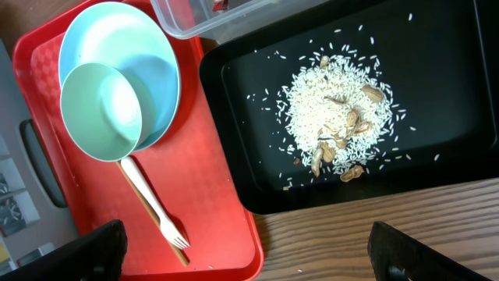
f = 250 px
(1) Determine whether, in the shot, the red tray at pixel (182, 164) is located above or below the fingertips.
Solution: above
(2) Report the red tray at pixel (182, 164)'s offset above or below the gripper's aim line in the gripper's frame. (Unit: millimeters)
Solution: down 100
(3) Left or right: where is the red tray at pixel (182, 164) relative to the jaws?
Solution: left
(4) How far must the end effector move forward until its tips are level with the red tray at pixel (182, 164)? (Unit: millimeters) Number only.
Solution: 224
